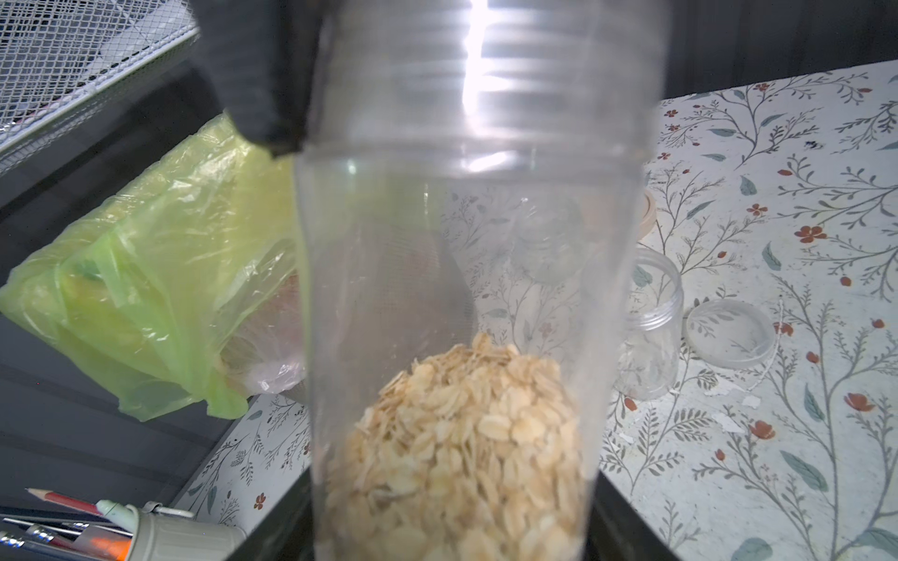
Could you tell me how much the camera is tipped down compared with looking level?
Roughly 41°.
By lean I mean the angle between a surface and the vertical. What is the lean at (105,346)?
Roughly 5°.
